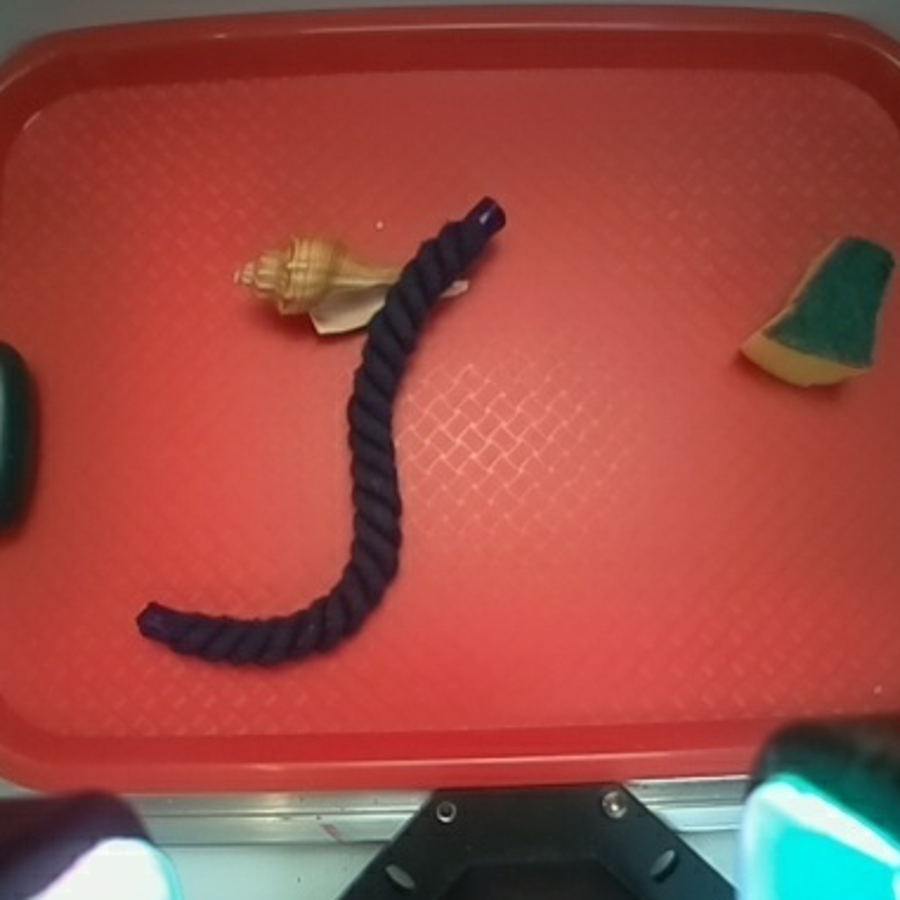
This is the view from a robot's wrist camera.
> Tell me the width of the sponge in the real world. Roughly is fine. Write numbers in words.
forty millimetres
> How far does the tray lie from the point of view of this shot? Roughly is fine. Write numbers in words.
two hundred ninety-one millimetres
